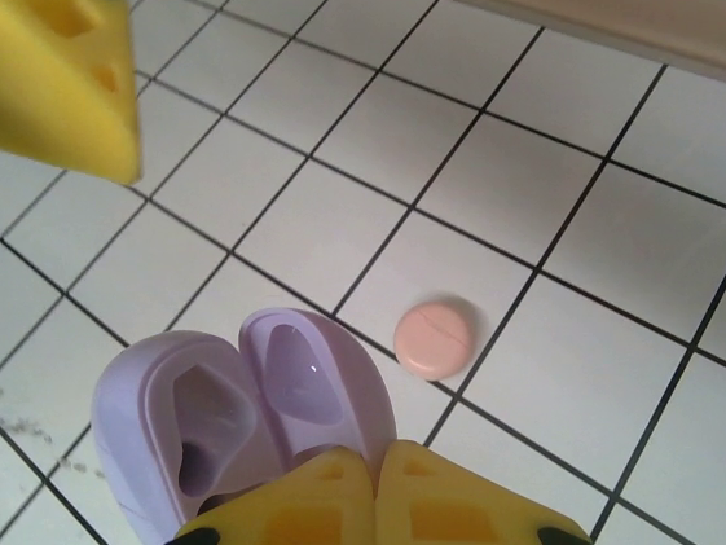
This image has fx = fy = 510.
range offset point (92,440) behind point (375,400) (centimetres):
26.3
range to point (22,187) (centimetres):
46.7
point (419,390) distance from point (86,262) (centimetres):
29.0
